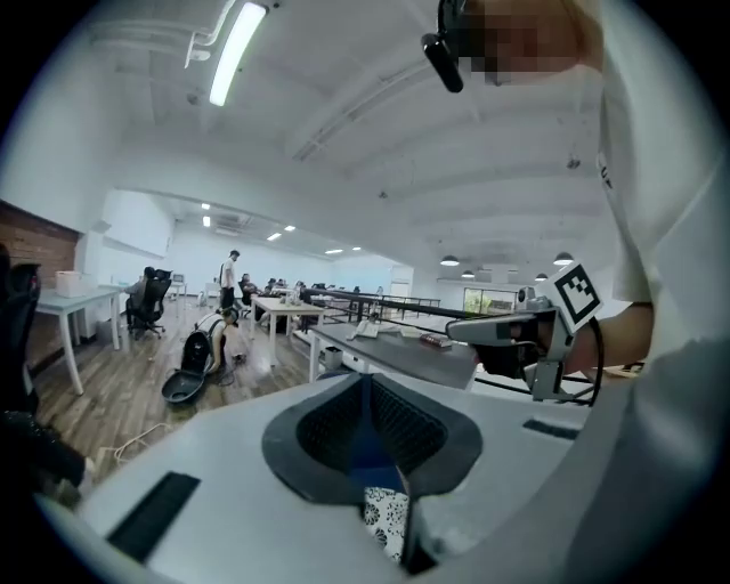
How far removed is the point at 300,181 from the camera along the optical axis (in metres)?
2.858

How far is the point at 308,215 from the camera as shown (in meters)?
3.114

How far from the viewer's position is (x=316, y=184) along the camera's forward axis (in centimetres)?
309.2

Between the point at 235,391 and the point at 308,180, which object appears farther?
the point at 308,180

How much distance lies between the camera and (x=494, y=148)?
2.037 m

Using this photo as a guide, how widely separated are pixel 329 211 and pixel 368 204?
121.5 centimetres

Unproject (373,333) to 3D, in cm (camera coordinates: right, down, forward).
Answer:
(5.9, 34.8, 133.7)

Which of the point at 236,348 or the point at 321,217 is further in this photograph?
the point at 321,217

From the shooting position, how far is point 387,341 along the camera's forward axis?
4.189 feet

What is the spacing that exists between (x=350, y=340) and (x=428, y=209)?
14.771ft

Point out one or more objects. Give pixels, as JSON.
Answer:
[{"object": "cushion", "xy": [386, 519]}]

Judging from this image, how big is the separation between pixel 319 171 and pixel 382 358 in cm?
371.8

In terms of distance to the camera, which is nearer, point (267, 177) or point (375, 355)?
point (375, 355)

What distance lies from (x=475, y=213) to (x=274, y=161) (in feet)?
15.836

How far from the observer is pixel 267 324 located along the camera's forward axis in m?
3.564

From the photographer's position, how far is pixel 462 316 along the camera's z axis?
57.76 inches

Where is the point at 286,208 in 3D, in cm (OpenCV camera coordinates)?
(-142.8, -147.6, 277.8)

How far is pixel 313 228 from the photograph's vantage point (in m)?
3.239
